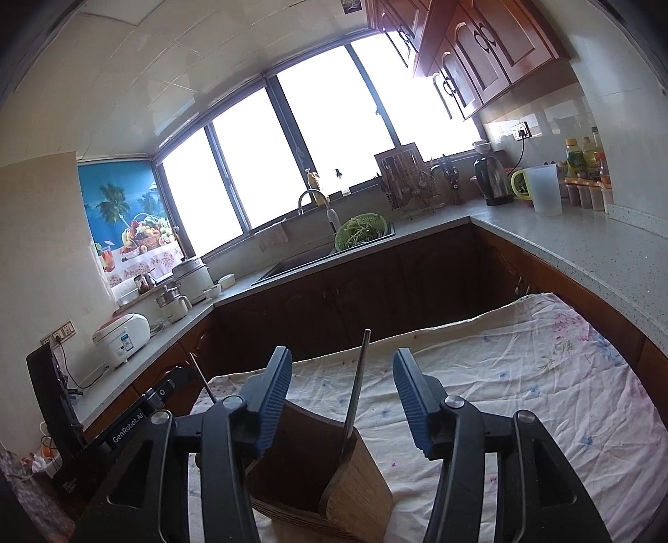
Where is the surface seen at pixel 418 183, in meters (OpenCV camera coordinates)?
(0.442, -0.576, 1.303)

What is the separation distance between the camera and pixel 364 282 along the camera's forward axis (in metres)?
1.183

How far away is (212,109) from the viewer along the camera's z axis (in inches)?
63.05

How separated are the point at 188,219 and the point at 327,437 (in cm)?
244.2

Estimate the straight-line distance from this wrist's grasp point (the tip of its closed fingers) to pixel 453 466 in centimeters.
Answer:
8.5

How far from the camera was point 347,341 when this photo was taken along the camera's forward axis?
1323 mm

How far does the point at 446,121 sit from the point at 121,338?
2.295m

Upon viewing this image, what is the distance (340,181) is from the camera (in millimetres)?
1643

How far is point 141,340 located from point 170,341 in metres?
0.240

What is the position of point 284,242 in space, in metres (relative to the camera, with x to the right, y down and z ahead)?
(-0.380, -0.305, 1.750)

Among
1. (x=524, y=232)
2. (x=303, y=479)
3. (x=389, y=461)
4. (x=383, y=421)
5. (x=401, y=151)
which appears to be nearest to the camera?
(x=303, y=479)

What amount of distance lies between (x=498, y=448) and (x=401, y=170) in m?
1.457

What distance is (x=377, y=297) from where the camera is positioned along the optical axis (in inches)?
47.23

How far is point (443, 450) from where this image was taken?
6.5cm

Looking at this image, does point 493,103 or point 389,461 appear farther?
point 493,103

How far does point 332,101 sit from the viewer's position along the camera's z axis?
1522 millimetres

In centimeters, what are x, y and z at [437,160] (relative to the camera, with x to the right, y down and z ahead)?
(58.5, -75.1, 132.3)

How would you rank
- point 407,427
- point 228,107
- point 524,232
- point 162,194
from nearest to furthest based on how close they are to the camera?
1. point 407,427
2. point 524,232
3. point 228,107
4. point 162,194

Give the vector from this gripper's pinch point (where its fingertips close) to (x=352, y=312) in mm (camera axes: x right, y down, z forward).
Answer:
(65, 90, 1122)

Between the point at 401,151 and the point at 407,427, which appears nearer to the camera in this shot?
the point at 407,427

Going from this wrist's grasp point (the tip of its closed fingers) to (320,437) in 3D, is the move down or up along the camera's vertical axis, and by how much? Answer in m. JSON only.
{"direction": "down", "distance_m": 0.075}

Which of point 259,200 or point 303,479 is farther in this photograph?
point 259,200

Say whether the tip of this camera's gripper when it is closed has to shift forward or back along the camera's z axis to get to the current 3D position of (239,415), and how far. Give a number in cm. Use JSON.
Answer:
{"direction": "back", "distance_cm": 5.5}

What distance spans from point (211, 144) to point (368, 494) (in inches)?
93.74

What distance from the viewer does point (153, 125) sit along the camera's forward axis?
4.524ft

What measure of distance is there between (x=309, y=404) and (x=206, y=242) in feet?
7.006

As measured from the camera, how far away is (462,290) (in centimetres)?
110.7
